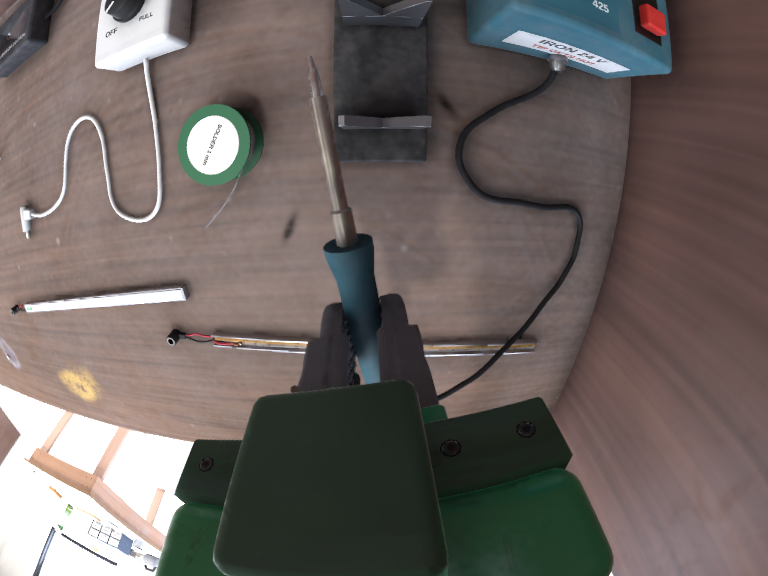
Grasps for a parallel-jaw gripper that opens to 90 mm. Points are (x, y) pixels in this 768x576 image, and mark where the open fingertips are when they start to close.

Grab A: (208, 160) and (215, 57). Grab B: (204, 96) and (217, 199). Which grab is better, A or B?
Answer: B

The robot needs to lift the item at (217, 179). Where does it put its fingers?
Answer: [[227, 92], [227, 196]]

